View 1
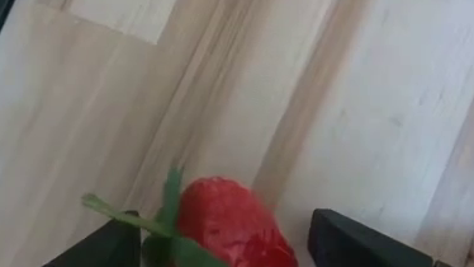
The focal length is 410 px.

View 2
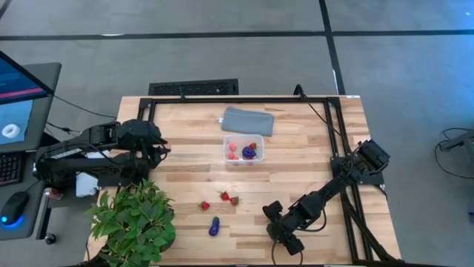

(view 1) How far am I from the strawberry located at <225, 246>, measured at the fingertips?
13 millimeters.
